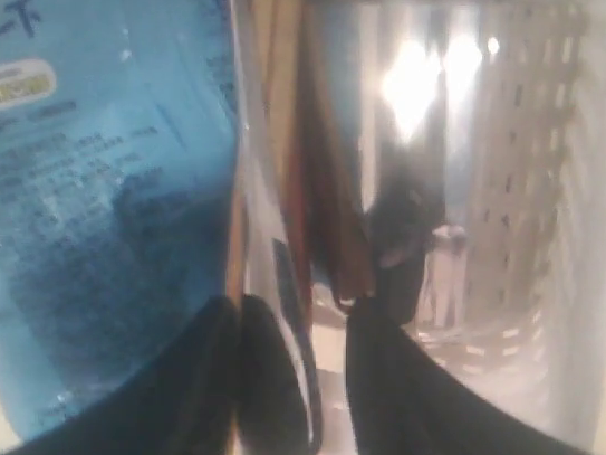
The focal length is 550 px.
So which is further, the spot at pixel 195,404 or the spot at pixel 65,386?
the spot at pixel 65,386
Depth-wise, the spot at pixel 20,97 or the spot at pixel 171,446: which comes first?
the spot at pixel 171,446
Estimate the camera's range to the spot at pixel 416,425.
74 mm
What's the depth of the spot at pixel 159,428 in this frame?
67 mm
